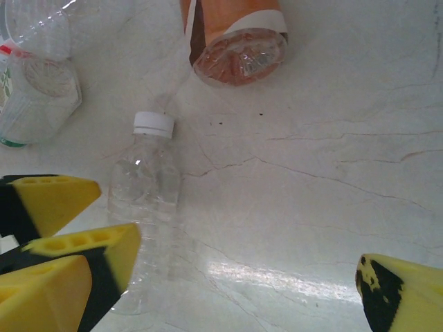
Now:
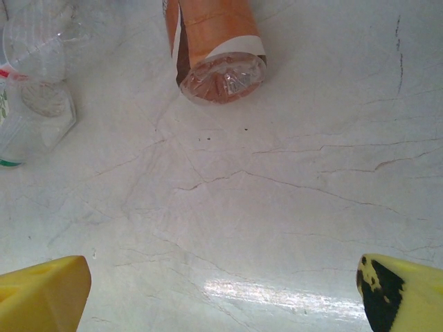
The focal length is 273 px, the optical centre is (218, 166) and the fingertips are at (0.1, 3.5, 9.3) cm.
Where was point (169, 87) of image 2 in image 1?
[179, 67]
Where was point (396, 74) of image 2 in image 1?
[431, 56]
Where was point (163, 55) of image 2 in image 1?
[173, 32]
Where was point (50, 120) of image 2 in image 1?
[56, 100]
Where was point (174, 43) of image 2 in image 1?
[188, 18]
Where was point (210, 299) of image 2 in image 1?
[218, 287]
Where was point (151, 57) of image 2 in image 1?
[161, 34]
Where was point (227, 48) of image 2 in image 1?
[246, 24]
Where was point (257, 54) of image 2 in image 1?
[278, 31]
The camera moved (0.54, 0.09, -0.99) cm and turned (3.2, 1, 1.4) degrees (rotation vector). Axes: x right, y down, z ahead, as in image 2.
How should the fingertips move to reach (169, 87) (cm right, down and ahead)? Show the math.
Match in image 1: (179, 67)
Lens distortion: small
With the camera's turn undone = (179, 67) rotated by (-3.2, -1, -1.4) degrees = (173, 85)
Shift in x = 173 - 169 = 4 px, too small to triangulate
Estimated depth: about 24.5 cm
Right of the camera = (x - centre x) * depth / focal length = (169 - 218) * 24.5 / 273 = -4.4 cm
Down from the camera = (y - centre y) * depth / focal length = (87 - 166) * 24.5 / 273 = -7.1 cm
From the fingertips = (right, down, depth) - fingertips = (-4.4, -7.1, 24.5) - (0.1, 3.5, 9.3) = (-4.5, -10.6, 15.2) cm
Between the fingers? no
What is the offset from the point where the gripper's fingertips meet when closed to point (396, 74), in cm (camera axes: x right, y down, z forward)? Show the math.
Match in image 1: (431, 56)
Lens distortion: small
With the camera's turn undone = (431, 56) rotated by (-3.2, -1, -1.4) degrees = (417, 70)
Shift in x = 417 - 396 = 21 px
Pixels from centre = 417 - 218 = 199 px
Depth = (focal length * move right - pixels from centre * move ahead) / shift = (273 * 0.54 - 199 * (-0.99)) / 21 = (147.42 - (-197.01)) / 21 = 344.43 / 21 = 16.4 cm
Right of the camera = (x - centre x) * depth / focal length = (396 - 218) * 16.4 / 273 = 10.7 cm
Down from the camera = (y - centre y) * depth / focal length = (74 - 166) * 16.4 / 273 = -5.5 cm
From the fingertips = (right, down, depth) - fingertips = (10.7, -5.5, 16.4) - (0.1, 3.5, 9.3) = (10.6, -9.0, 7.1) cm
Between the fingers? no
